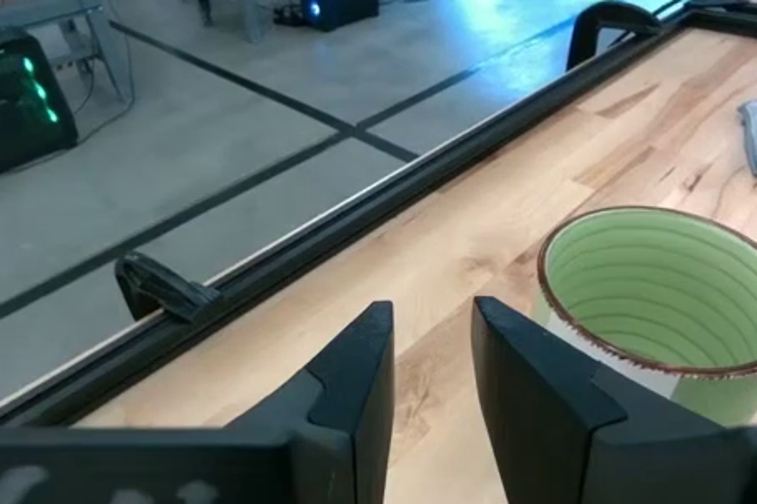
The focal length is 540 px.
If the next step is backing off from the green mug, which way, left or right in the camera image, should the gripper head?
left
Would it be wrong to say the green mug is in the right half of the picture?
no
